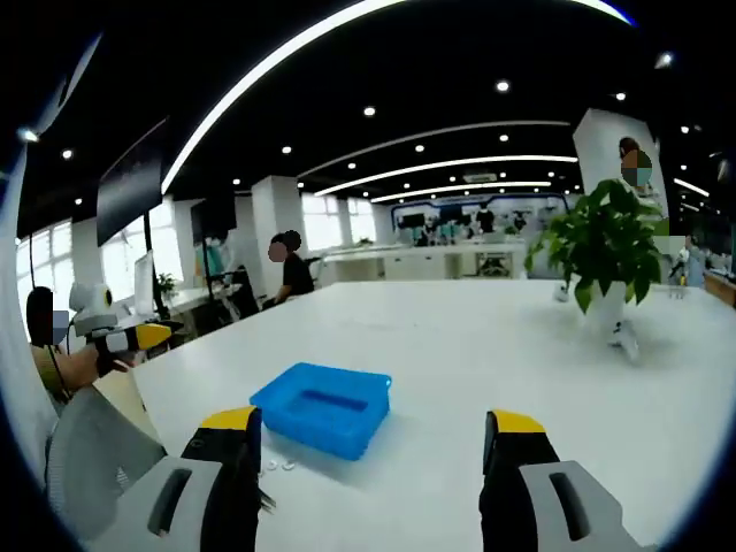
Input: If I drew a straight line from the container at <322, 406> to the point at <508, 380>, how long would it be? (in mm)
Output: 303 mm
Input: How far does the point at <477, 232> sit from the point at <372, 466>? (in mm)
Output: 5484 mm
Input: please estimate depth for the point at <442, 336>
(in mm)
Output: 547 mm
